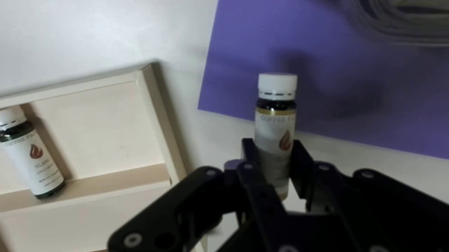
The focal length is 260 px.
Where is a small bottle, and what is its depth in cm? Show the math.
Position in the image: (275, 127)
Endpoints: (254, 134), (294, 138)
Apparent size = sqrt((294 - 254)^2 + (138 - 134)^2) = 40 px
Real size ≈ 2.4 cm
Depth = focal length * real size / apparent size = 260 * 2.4 / 40 = 15.6 cm
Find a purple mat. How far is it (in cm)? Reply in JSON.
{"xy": [238, 70], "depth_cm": 19.9}
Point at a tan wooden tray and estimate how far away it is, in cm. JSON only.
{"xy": [160, 119], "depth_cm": 19.2}
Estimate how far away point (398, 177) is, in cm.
24.2
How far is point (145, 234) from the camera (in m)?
0.083
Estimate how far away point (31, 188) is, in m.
0.213
